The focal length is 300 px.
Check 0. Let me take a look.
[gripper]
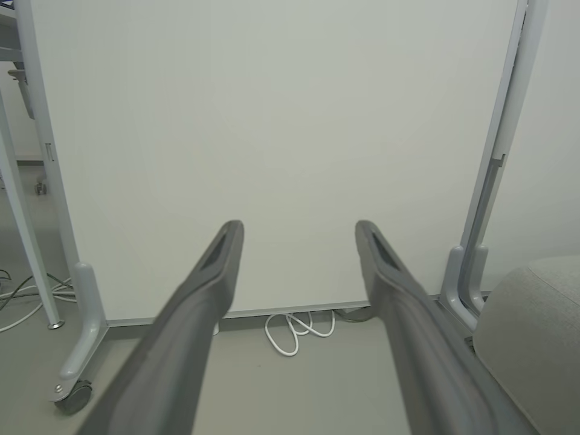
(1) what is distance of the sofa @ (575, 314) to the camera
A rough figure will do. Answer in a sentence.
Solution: The sofa @ (575, 314) is at a depth of 424 millimeters.
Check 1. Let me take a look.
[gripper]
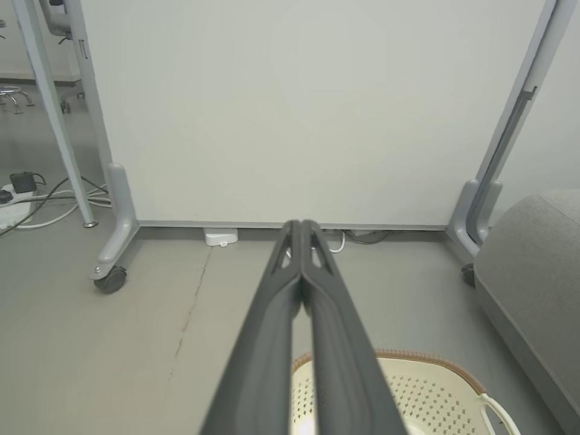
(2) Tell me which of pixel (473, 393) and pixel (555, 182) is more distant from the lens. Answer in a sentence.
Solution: Of the two, pixel (473, 393) and pixel (555, 182), the farther is pixel (555, 182).
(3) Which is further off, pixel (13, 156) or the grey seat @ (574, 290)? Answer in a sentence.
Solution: Measured from the camera, the farther of pixel (13, 156) and the grey seat @ (574, 290) is pixel (13, 156).
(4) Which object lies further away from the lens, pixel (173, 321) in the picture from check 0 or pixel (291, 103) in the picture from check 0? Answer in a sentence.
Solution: Out of pixel (173, 321) in the picture from check 0 and pixel (291, 103) in the picture from check 0, the one further from the camera is pixel (291, 103) in the picture from check 0.
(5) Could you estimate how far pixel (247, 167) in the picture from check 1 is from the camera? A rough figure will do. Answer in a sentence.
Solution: As far as I can tell, pixel (247, 167) in the picture from check 1 is 768 millimeters from the camera.
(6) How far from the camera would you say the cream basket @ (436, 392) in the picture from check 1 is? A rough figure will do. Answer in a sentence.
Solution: Relative to the camera, the cream basket @ (436, 392) in the picture from check 1 sits at a depth of 450 millimeters.
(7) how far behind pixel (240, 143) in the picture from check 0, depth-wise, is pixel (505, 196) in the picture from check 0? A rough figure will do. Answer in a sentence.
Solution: Subtracting the depth of pixel (240, 143) in the picture from check 0 from that of pixel (505, 196) in the picture from check 0 gives 131 millimeters.
